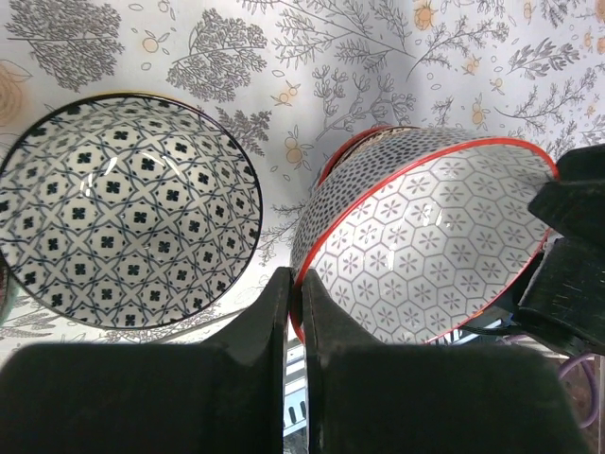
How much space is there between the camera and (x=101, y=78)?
22.9 cm

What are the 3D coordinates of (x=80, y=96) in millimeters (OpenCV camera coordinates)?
(-140, -85, 227)

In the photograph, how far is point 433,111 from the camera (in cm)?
33.4

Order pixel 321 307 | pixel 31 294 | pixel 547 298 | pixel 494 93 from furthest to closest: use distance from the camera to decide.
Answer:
pixel 494 93 → pixel 547 298 → pixel 31 294 → pixel 321 307

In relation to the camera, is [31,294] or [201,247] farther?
[201,247]

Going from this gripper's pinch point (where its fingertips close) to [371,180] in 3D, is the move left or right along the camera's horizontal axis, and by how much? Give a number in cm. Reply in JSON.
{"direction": "right", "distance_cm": 2.4}

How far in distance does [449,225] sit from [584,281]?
0.158m

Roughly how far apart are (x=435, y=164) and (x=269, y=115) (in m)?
0.155

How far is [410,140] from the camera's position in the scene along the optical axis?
12.3 cm

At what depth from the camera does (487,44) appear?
34.5 centimetres

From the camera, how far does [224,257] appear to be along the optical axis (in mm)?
207

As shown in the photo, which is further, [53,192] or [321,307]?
[53,192]

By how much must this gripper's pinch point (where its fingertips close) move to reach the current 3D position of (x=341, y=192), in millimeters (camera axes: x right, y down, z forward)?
(16, -32, -30)

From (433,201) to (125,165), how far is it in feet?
0.538

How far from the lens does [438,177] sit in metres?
0.162

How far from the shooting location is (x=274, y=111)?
276 millimetres

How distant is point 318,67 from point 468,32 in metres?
0.159

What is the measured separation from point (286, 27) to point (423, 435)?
0.962ft

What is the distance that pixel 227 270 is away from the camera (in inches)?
8.00

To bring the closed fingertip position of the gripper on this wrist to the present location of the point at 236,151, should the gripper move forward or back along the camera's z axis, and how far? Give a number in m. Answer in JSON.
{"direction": "forward", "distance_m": 0.026}

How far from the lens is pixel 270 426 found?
0.064 m

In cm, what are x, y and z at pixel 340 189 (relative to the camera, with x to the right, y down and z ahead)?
(1.2, -1.4, 12.1)

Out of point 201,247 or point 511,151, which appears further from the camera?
point 201,247

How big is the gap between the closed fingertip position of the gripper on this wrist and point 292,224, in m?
0.151

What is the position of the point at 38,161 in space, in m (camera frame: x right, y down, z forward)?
(-0.113, -0.030, 0.154)

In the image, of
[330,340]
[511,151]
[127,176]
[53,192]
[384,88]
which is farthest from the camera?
[384,88]

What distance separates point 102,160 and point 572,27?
1.551ft
